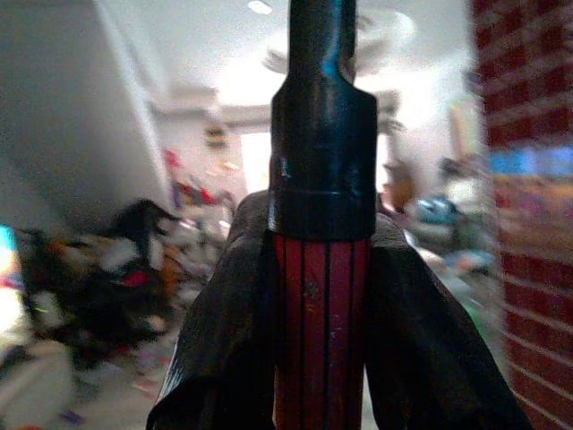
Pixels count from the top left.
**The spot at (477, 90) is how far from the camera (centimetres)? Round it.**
About 62 cm.

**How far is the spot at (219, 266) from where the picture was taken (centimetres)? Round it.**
7 cm or so.

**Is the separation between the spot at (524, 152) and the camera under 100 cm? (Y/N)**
Y

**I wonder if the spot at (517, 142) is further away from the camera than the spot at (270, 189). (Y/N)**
Y

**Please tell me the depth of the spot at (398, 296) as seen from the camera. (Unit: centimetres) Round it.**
I'd estimate 6 cm.

